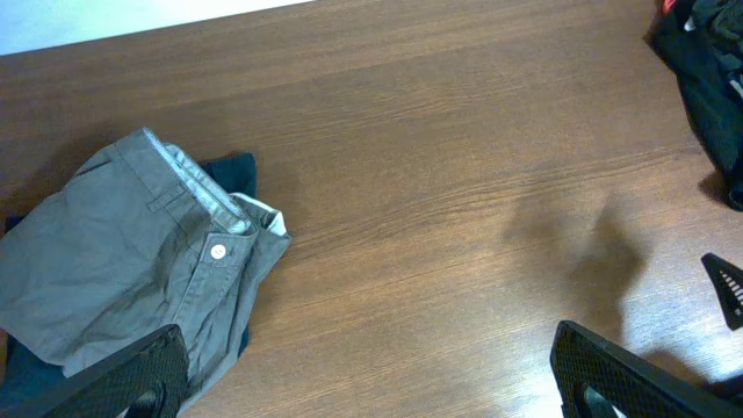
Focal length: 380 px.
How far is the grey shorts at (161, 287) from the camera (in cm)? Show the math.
Real span ≈ 26.6 cm
Endpoints: (35, 207), (244, 340)
Span in the image = √((244 − 35)² + (340 − 207)²) = 248 px
Distance from the camera = focal length × real span / span in the image = 380 × 26.6 / 248 = 40.8 cm
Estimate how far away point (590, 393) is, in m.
0.08
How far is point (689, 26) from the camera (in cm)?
63.8
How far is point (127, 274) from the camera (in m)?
0.41
